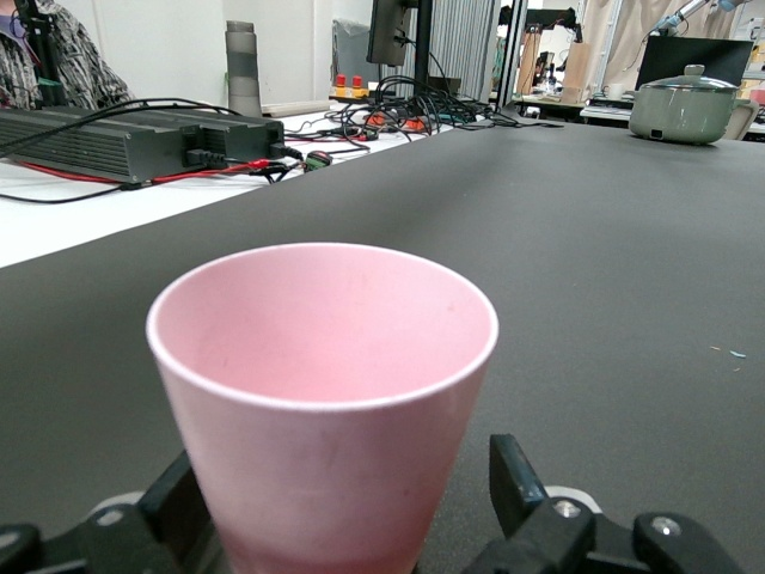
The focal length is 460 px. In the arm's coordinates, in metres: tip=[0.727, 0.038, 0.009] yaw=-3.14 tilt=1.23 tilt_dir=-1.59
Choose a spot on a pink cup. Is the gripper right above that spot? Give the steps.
Pink cup: at (323, 365)
Going straight down, the gripper lands at: (357, 467)
Error right in the picture ≈ -0.011 m
Error up in the picture ≈ 0.000 m
Picture right, in the arm's axes = (cos(yaw), sin(yaw)) = (cos(-3.14), sin(-3.14)) = (-1.000, -0.002)
Picture up, in the arm's axes = (-sin(yaw), cos(yaw)) = (0.002, -1.000)
Move = error right * picture right + error up * picture up = -0.011 * (-1.000, -0.002) + 0.000 * (0.002, -1.000) = (0.011, 0.000) m
Goal = tip + move = (0.727, 0.038) + (0.011, 0.000) = (0.738, 0.038) m
Distance to move = sqrt(0.011^2 + 0.000^2) = 0.011 m
Lined up (within 0.02 m)? 0.011 < 0.02, so yes
